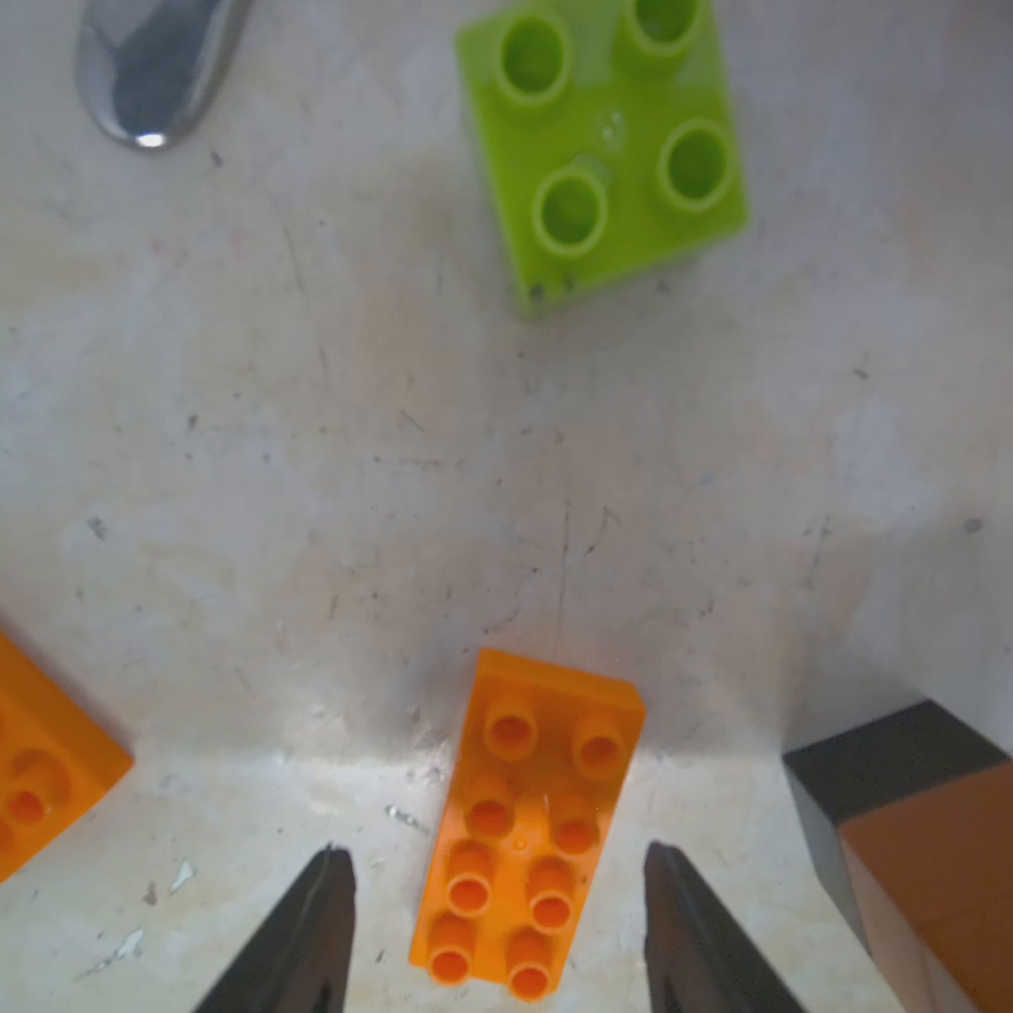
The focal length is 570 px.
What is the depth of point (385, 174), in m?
0.092
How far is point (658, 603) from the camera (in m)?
0.109
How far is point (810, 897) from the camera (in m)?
0.126
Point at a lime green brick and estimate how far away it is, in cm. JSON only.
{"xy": [594, 82], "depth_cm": 7.3}
